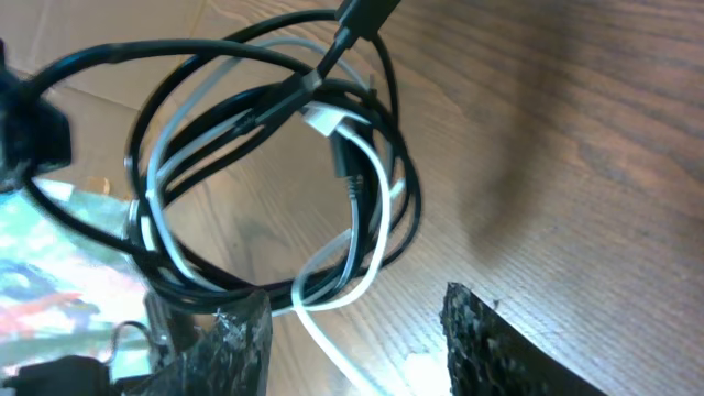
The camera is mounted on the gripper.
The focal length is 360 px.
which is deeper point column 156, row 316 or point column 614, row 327 point column 156, row 316
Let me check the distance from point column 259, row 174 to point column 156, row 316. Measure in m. 0.272m
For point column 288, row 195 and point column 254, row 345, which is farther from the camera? point column 288, row 195
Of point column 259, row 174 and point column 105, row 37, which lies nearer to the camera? point column 259, row 174
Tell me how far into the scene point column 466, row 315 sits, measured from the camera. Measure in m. 0.077m
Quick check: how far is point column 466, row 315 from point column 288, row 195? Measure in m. 0.316m
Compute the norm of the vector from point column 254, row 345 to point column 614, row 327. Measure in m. 0.177m
